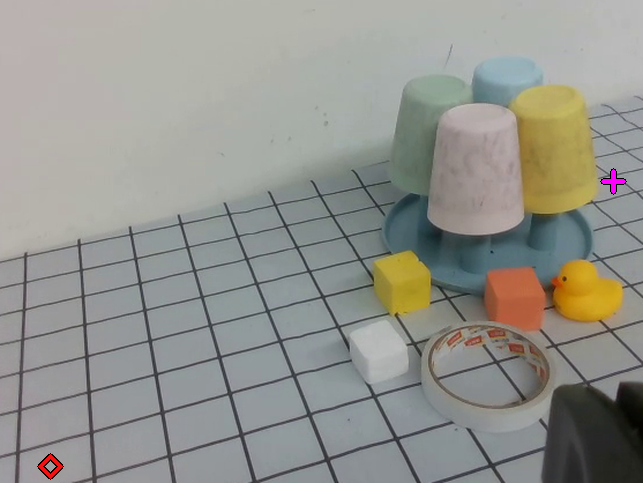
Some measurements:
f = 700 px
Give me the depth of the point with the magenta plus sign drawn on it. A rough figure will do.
The depth is 71 cm.
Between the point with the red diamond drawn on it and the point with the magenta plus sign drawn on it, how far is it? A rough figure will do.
approx 57 cm
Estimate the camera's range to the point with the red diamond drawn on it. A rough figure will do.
45 cm, roughly.
